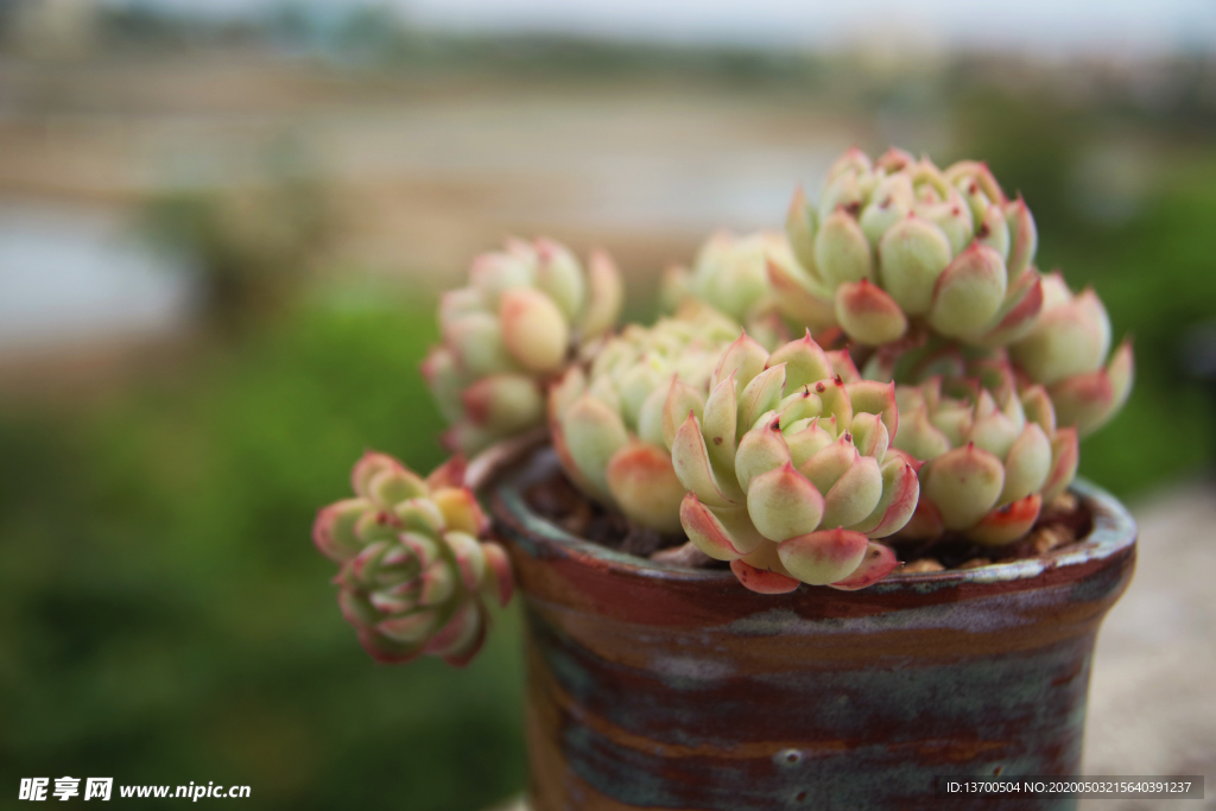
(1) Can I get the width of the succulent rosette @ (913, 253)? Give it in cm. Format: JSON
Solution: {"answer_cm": 3.8}
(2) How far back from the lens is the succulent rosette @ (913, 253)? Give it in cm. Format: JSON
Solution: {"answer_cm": 20.4}
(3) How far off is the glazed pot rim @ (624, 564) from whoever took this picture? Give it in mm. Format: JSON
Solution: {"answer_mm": 198}
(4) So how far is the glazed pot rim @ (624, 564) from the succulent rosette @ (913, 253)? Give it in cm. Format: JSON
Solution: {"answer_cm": 6.3}
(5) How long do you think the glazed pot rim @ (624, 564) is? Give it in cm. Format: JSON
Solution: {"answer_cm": 9.4}
